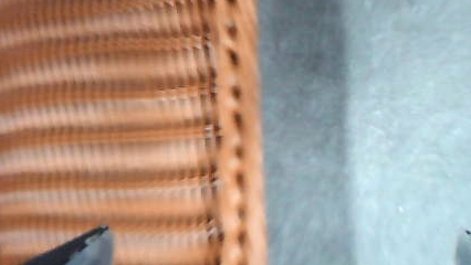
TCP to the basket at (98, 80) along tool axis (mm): 122
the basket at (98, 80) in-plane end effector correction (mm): left by 95, then up by 14
